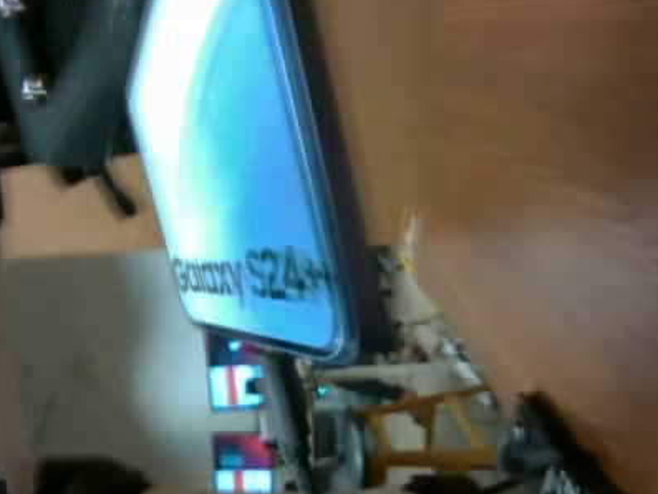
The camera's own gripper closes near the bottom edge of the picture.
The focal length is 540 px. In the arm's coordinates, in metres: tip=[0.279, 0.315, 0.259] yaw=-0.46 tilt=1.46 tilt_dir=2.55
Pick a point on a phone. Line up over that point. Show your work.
Phone: at (236, 176)
Spot straight below the gripper: right of the image
Gap right in the image: about -0.013 m
Gap up in the image: about 0.053 m
Image right, in the arm's axes = (cos(yaw), sin(yaw)) = (cos(-0.46), sin(-0.46)) = (0.896, -0.444)
Image up, in the arm's axes = (-sin(yaw), cos(yaw)) = (0.444, 0.896)
Move = gap right * image right + gap up * image up = -0.013 * (0.896, -0.444) + 0.053 * (0.444, 0.896) = (0.012, 0.053) m
New position = tip + move = (0.279, 0.315) + (0.012, 0.053) = (0.291, 0.368) m
Distance to move = sqrt(0.012^2 + 0.053^2) = 0.054 m
Already lined up (within 0.02 m)? 0.054 >= 0.02, so no
